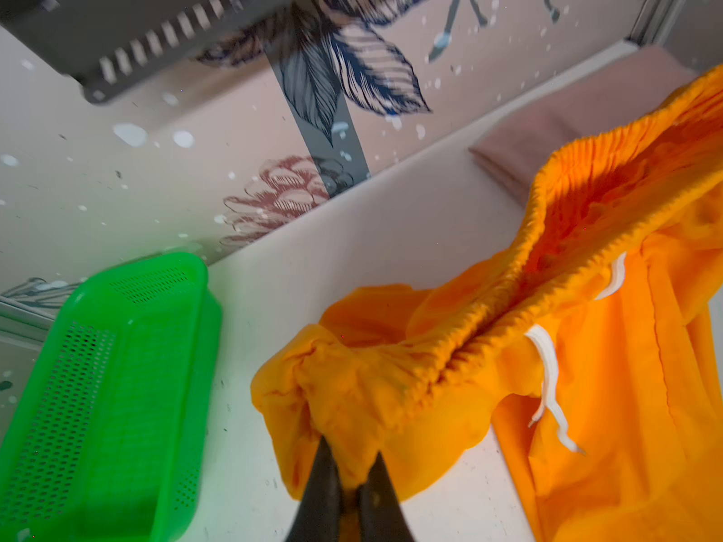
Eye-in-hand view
Q: How far back from the spot at (x=369, y=464) is the spot at (x=255, y=28) along the optical axis? Answer in a sentence.
A: From the viewpoint, the spot at (x=255, y=28) is farther than the spot at (x=369, y=464) by approximately 0.282m.
Q: Looking from the camera, how much further away is the spot at (x=296, y=263) than the spot at (x=218, y=415)? Answer in a sentence.
A: With the spot at (x=218, y=415) set to zero depth, the spot at (x=296, y=263) sits at 0.089m.
Q: Range to the spot at (x=104, y=22)? Answer in a sentence.
A: The depth of the spot at (x=104, y=22) is 0.183m.
Q: Does the camera see the spot at (x=48, y=116) from a shorter distance than the spot at (x=308, y=223)?
A: yes
